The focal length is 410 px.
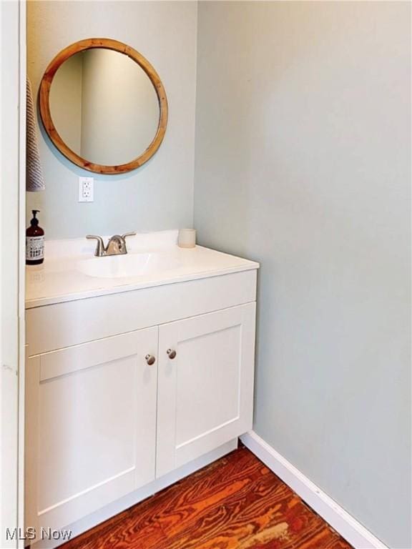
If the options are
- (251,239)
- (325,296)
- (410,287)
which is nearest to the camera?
(410,287)

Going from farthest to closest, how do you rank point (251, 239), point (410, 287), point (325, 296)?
1. point (251, 239)
2. point (325, 296)
3. point (410, 287)

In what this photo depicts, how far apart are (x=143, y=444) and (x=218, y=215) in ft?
3.50

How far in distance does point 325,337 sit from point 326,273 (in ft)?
0.78

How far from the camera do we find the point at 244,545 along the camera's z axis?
1.40 metres

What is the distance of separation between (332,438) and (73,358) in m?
0.96

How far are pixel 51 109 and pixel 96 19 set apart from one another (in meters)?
0.43

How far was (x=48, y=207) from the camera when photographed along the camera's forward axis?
1.67 meters

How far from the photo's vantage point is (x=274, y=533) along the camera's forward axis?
4.75 feet

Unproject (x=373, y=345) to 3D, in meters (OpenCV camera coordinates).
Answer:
(0.54, 0.23, 1.32)

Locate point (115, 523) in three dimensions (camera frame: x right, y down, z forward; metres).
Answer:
(-0.33, 0.90, 1.48)

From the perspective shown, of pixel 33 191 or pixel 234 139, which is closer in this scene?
pixel 33 191

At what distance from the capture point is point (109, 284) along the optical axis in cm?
133

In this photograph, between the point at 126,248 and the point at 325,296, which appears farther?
the point at 126,248

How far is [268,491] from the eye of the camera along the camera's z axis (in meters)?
1.64

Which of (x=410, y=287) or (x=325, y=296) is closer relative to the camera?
(x=410, y=287)

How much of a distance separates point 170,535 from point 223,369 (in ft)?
2.02

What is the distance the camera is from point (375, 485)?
52.9 inches

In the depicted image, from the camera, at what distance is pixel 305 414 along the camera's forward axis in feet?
5.22

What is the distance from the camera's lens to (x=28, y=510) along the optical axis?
1.24 m

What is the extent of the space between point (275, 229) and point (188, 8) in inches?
46.4

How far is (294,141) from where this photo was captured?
154 centimetres

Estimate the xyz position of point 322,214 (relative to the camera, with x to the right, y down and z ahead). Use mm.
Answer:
(416, -212, 1451)
